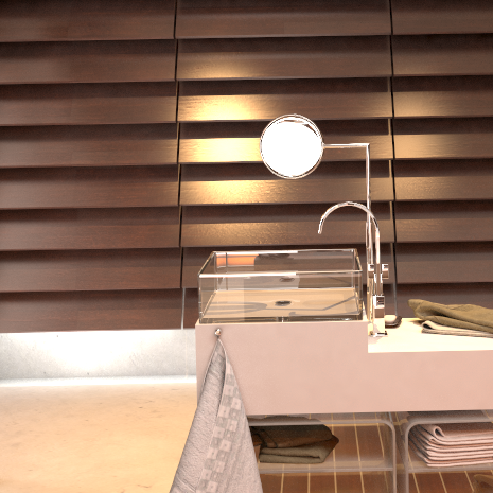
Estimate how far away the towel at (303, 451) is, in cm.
247.5
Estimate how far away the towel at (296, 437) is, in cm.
252.0
